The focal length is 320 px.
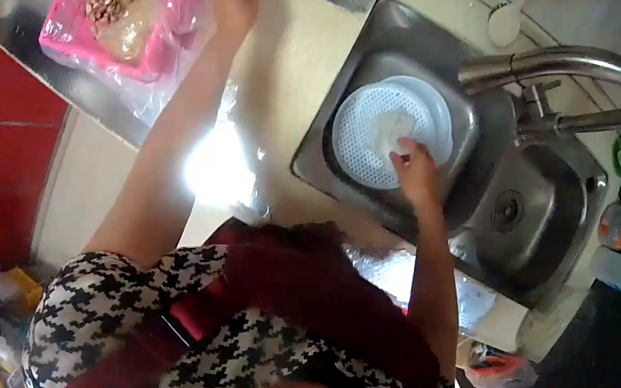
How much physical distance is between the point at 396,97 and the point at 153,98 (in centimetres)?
50.5

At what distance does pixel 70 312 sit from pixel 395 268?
0.52 m

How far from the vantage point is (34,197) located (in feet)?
3.98

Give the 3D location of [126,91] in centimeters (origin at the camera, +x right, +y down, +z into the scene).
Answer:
(-34.2, -18.5, 49.8)

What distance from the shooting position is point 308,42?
50.2cm

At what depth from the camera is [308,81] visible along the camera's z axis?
51.6cm

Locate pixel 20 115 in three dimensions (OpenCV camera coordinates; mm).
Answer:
(-1341, -313, 984)

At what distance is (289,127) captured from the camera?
529 millimetres

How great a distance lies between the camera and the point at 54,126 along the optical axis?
1.18 metres

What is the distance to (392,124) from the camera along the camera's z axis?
2.106 ft

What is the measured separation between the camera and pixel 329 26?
0.50 meters

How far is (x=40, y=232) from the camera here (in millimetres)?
1340

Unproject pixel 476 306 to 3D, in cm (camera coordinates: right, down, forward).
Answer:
(35.4, 24.6, 57.1)

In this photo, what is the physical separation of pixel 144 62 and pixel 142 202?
262mm

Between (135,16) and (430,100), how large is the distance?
62.9cm

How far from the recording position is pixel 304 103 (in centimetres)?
52.2

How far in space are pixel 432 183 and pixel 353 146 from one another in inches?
9.46
